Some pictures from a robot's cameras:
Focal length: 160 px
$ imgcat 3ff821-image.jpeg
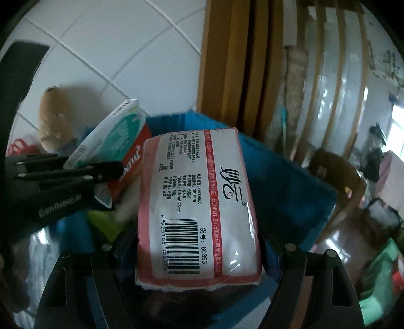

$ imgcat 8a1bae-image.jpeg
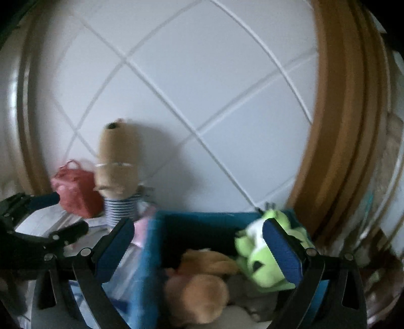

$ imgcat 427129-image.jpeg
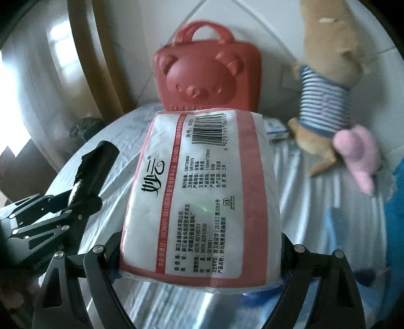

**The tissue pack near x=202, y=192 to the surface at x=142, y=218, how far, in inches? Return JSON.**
{"value_in": 1.4}

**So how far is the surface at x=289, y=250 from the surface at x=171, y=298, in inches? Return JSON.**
{"value_in": 8.3}

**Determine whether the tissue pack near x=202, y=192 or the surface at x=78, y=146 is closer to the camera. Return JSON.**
{"value": "tissue pack near x=202, y=192"}

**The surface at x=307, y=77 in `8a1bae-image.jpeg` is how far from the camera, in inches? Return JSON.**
{"value_in": 16.5}

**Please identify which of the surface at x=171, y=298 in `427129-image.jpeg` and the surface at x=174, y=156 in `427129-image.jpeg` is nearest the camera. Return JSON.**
{"value": "surface at x=174, y=156 in `427129-image.jpeg`"}

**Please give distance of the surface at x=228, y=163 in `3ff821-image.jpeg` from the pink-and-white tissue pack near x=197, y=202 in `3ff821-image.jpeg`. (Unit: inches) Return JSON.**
{"value_in": 1.3}

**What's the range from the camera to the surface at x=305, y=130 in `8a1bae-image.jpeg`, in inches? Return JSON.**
{"value_in": 20.3}

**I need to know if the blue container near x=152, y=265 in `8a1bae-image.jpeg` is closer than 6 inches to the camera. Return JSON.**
{"value": false}

